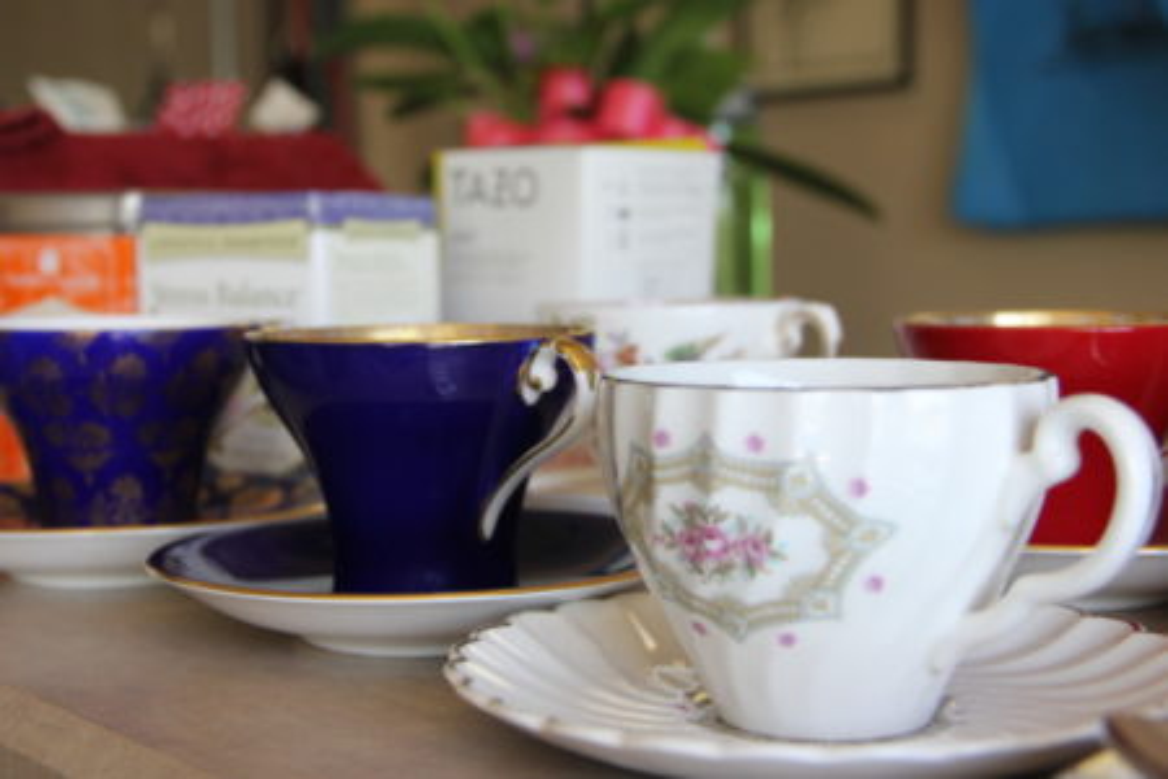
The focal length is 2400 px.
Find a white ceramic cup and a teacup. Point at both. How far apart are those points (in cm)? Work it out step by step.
White ceramic cup: pixel (699, 328), depth ≈ 77.0 cm
Teacup: pixel (426, 440), depth ≈ 61.9 cm
Gap across the image ≈ 8.4 cm
Depth gap = 77.0 - 61.9 = 15.1 cm
Total distance = √(gap across the image² + depth gap²) = √(8.4² + 15.1²) = 17.3 cm
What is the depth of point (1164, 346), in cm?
61.6
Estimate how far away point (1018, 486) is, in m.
0.510
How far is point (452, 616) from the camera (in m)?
0.587
